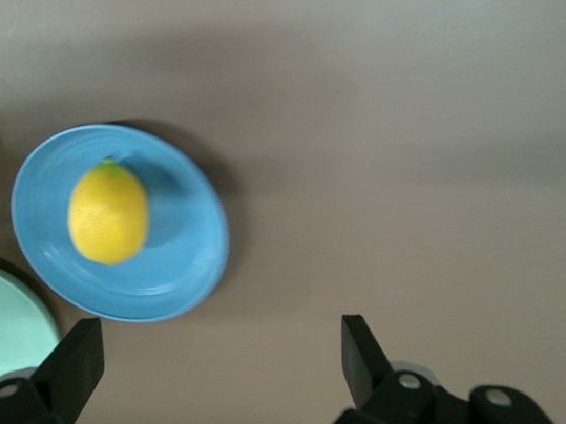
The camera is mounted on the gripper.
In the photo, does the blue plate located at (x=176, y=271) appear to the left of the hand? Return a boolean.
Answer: true
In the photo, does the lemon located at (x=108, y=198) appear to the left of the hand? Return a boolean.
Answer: true
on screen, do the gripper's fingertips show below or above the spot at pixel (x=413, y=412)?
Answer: above
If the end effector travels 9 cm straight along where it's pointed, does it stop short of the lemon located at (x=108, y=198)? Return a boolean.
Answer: true
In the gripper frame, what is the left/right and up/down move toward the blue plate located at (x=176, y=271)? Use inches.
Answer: 2.2 in to the left, then 2.3 in down
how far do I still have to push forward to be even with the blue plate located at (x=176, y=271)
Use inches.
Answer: 8.6 in
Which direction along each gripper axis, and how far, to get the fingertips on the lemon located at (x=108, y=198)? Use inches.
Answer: 3.8 in to the left, then 0.9 in up, then 6.1 in forward
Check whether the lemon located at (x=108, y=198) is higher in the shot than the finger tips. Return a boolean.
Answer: true
